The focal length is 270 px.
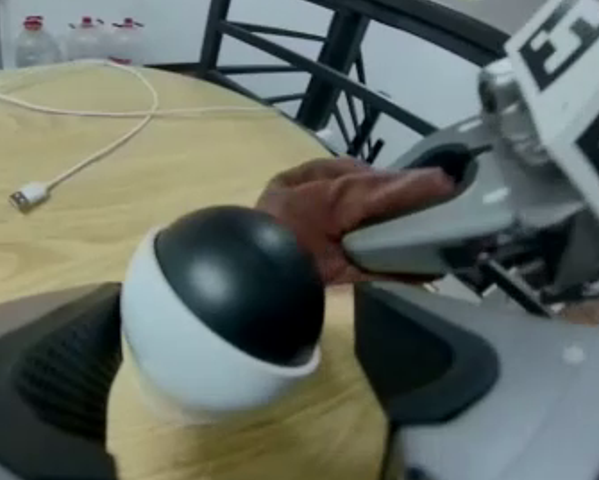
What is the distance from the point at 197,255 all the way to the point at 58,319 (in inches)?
2.08

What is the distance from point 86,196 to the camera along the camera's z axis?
167 millimetres

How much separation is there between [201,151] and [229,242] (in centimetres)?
20.4

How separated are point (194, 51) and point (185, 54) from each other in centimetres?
9.0

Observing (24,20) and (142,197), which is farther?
(24,20)

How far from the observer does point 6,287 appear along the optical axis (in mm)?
107

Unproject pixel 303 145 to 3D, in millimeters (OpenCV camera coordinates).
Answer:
(8, -124, 347)

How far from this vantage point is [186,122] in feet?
0.926

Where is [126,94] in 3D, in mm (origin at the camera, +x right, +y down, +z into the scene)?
(-228, -186, 269)

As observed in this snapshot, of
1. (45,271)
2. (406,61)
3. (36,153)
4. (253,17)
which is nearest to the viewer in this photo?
(45,271)

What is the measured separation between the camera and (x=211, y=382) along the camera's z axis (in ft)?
0.310

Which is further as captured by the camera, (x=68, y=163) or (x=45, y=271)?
(x=68, y=163)

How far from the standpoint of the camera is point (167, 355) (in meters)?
0.094

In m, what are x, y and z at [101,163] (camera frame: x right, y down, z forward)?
(-0.176, -0.060, 0.191)

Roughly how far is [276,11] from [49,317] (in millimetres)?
2662

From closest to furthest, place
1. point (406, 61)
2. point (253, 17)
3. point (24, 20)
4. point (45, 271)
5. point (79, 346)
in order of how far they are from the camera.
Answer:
point (79, 346) → point (45, 271) → point (24, 20) → point (253, 17) → point (406, 61)

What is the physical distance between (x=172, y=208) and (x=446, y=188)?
19.0cm

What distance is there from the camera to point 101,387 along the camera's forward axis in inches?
3.75

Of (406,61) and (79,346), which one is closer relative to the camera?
(79,346)

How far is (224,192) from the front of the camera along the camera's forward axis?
235mm

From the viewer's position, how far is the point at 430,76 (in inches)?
89.13

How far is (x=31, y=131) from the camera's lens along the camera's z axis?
16.8cm

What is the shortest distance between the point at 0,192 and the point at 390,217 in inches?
10.90
